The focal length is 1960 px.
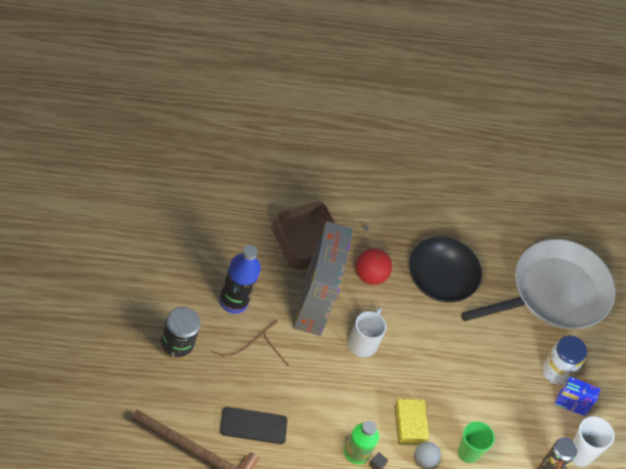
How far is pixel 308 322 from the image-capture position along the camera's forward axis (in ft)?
14.220

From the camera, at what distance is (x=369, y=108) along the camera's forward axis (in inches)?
186.43

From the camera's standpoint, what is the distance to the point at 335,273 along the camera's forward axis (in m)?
4.216

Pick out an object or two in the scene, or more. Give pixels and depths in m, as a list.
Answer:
- bowl (445, 270): 4.528 m
- box (577, 396): 4.344 m

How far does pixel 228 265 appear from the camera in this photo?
4.422 m

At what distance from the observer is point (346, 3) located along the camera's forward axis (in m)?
4.895

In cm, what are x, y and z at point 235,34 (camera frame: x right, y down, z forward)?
(-18.9, -48.7, 477.2)

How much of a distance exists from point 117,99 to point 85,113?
0.294 feet

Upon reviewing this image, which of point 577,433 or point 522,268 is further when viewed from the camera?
point 522,268

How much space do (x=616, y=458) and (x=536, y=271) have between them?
19.39 inches

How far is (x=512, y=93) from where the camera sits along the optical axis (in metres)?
4.850

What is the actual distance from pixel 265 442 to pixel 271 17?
1161mm

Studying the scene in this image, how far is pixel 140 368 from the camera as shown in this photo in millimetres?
4238

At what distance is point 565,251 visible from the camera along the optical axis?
460.2 cm

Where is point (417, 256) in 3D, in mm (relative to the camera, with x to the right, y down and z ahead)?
(240, 51, 4508)

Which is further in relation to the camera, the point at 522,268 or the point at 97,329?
the point at 522,268

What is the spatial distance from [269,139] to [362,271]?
0.429 meters
